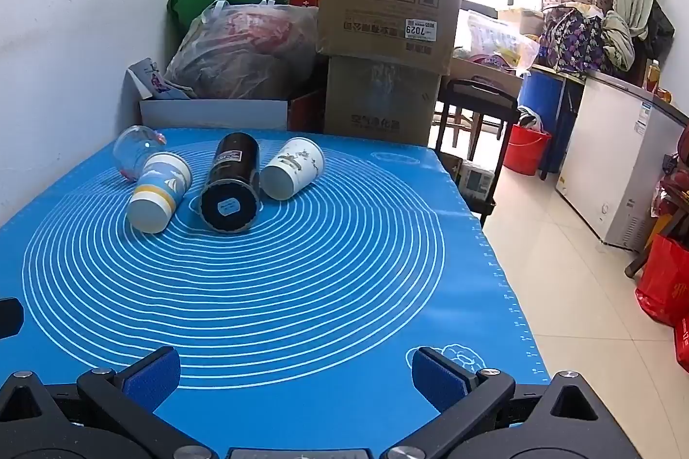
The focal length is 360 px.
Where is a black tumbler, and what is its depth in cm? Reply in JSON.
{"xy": [231, 189], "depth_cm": 37.4}
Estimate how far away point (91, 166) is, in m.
0.564
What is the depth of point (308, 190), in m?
0.503
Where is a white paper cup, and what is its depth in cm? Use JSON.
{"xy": [298, 163], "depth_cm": 45.4}
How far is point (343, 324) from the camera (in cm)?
30.0
